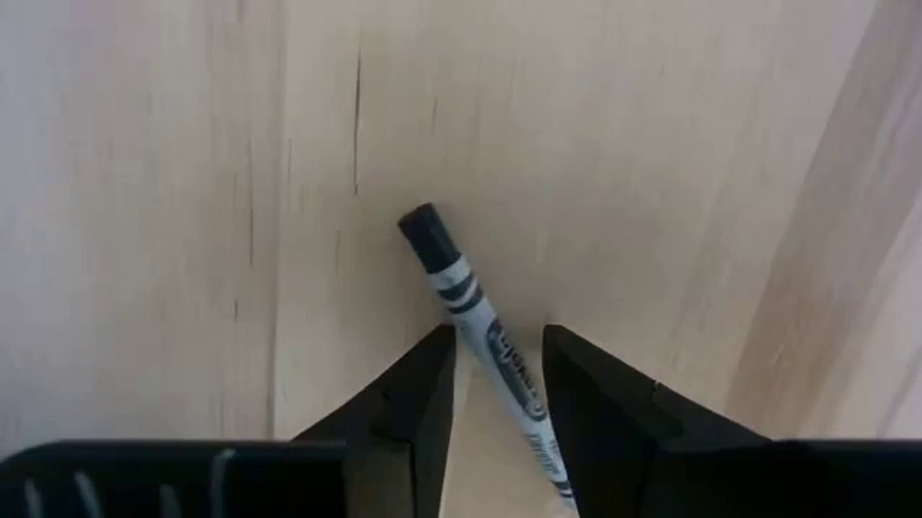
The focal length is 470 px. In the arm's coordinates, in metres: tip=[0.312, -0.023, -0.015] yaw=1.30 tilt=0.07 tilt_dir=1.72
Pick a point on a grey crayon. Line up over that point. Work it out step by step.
Grey crayon: pixel (483, 334)
Where the gripper would land: (505, 341)
Gap right in the image ≈ -0.007 m
Gap up in the image ≈ 0.006 m
Image right, in the arm's axes = (cos(yaw), sin(yaw)) = (cos(1.30), sin(1.30)) = (0.267, 0.964)
Image up, in the arm's axes = (-sin(yaw), cos(yaw)) = (-0.964, 0.267)
Move = gap right × image right + gap up × image up = -0.007 × (0.267, 0.964) + 0.006 × (-0.964, 0.267) = (-0.008, -0.005) m
Target = tip + move = (0.312, -0.023) + (-0.008, -0.005) = (0.304, -0.028) m
Length of the move = √((-0.008)² + (-0.005)²) = 0.009 m
Lined up to begin with (within 0.02 m)? 0.009 < 0.02, so yes
